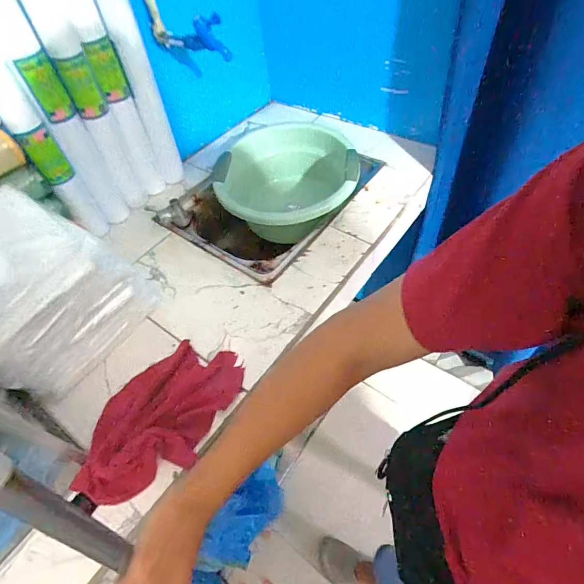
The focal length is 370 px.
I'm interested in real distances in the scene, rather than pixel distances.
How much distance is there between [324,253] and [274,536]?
890mm

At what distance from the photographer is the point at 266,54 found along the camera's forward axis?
0.97 m

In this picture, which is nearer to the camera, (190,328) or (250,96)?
(190,328)

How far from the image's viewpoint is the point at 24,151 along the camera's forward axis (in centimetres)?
65.7

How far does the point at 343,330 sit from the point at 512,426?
15.5 cm

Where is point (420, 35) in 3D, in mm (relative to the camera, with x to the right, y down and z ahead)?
(235, -468, 680)

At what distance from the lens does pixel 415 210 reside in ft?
2.99

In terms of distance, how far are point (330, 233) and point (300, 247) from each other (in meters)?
0.07

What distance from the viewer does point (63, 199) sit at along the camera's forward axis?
748mm

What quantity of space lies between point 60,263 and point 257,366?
0.33 m

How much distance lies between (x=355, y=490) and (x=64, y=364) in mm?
994

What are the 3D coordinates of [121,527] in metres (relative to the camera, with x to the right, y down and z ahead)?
(-0.230, 0.318, 0.502)

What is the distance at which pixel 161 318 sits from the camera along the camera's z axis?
2.262 feet

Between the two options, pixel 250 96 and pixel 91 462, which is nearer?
pixel 91 462

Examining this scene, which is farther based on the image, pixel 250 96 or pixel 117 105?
pixel 250 96

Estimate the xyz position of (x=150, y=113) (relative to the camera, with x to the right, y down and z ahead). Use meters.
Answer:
(-0.310, -0.392, 0.817)

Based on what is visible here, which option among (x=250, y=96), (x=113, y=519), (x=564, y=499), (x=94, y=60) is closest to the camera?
(x=564, y=499)

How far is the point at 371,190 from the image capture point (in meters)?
0.86

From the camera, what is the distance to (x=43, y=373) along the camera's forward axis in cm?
57.9

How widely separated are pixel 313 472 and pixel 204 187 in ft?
3.12

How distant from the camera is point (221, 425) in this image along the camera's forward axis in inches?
22.41

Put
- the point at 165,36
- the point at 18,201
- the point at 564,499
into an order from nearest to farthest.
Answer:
the point at 564,499
the point at 18,201
the point at 165,36

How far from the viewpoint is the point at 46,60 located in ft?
2.07
